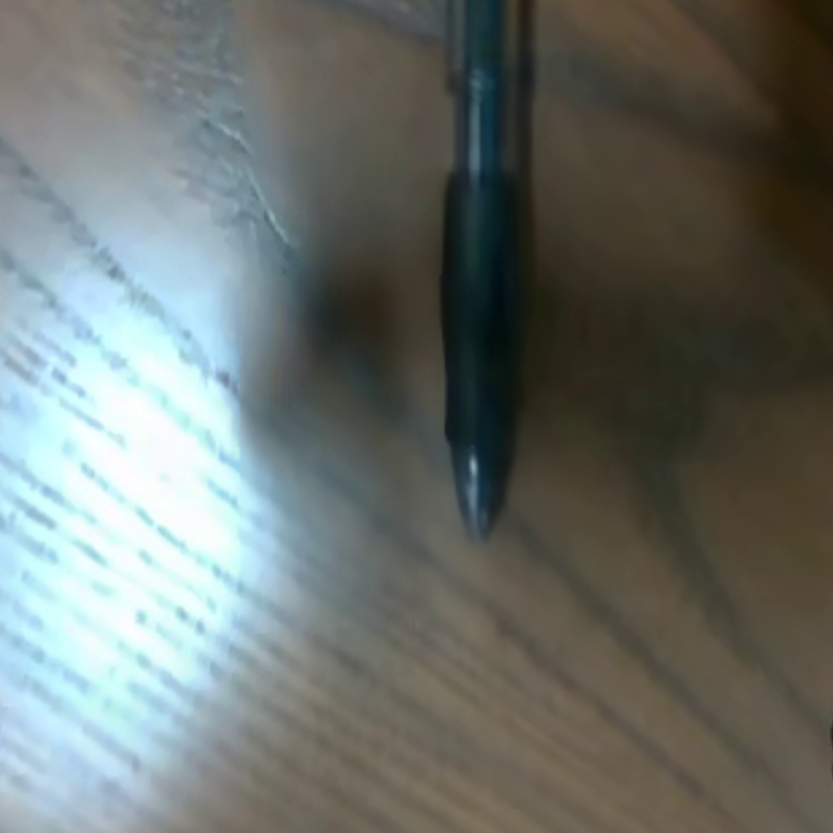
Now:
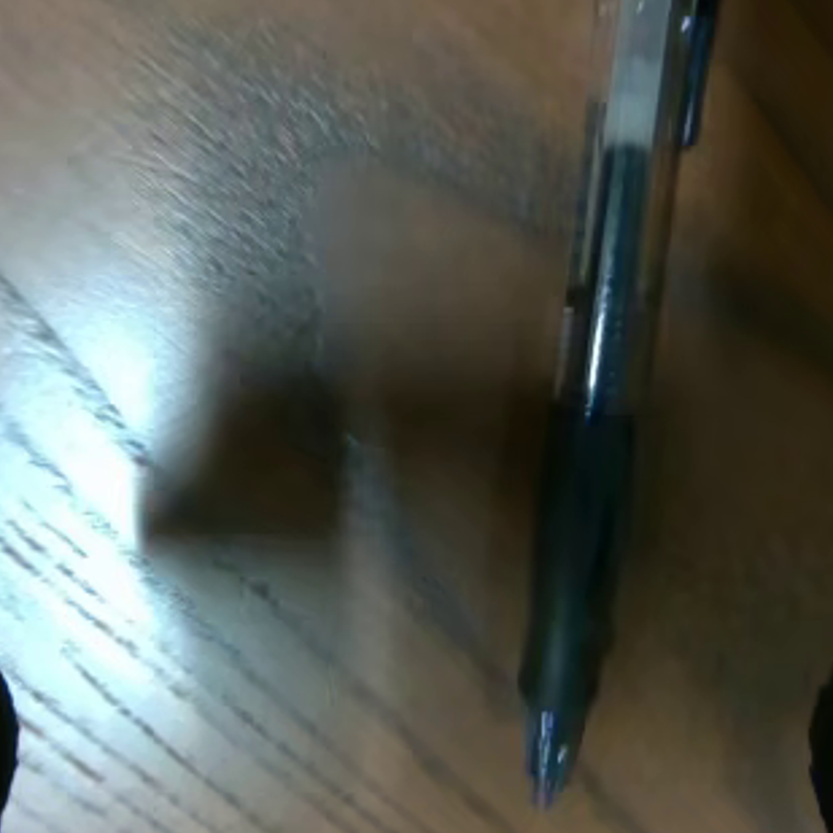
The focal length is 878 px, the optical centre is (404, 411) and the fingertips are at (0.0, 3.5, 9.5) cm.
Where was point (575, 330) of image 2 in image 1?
[457, 115]
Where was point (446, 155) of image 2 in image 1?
out of view
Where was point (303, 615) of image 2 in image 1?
[259, 399]
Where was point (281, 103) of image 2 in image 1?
out of view
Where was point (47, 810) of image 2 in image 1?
[63, 592]
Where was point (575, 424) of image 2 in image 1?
[464, 201]
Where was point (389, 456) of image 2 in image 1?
[316, 245]
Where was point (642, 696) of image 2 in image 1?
[555, 442]
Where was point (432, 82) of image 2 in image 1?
out of view
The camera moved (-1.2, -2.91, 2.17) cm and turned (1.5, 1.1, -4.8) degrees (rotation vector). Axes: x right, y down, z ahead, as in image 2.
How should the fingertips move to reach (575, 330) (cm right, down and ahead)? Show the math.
Match in image 1: (457, 115)
Lens distortion: small
Corrected for the turn = (457, 115) rotated by (-1.5, -1.1, 4.8) degrees = (463, 145)
Shift in y = 145 - 330 = -185 px
Pixels from centre = 145 - 411 = -266 px
Depth = (focal length * move down - pixels from centre * move ahead) / shift = (878 * (-2.91) - (-266) * 2.17) / (-185) = (-2554.98 - (-577.22)) / (-185) = -1977.76 / (-185) = 10.7 cm
Right of the camera = (x - centre x) * depth / focal length = (575 - 404) * 10.7 / 878 = 2.1 cm
Down from the camera = (y - centre y) * depth / focal length = (330 - 411) * 10.7 / 878 = -1.0 cm
Offset = (right, down, depth) - fingertips = (2.1, -1.0, 10.7) - (0.0, 3.5, 9.5) = (2.1, -4.5, 1.2) cm
Is that point where the fingertips would close? no
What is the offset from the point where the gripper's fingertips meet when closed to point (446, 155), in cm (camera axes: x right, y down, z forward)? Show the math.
Match in image 1: out of view, so can't triangulate
Depth: about 10.7 cm
Right of the camera = (x - centre x) * depth / focal length = (446 - 404) * 10.7 / 878 = 0.5 cm
Down from the camera = (y - centre y) * depth / focal length = (155 - 411) * 10.7 / 878 = -3.1 cm
Offset = (right, down, depth) - fingertips = (0.5, -3.1, 10.7) - (0.0, 3.5, 9.5) = (0.5, -6.6, 1.2) cm
Is that point where the fingertips would close? no
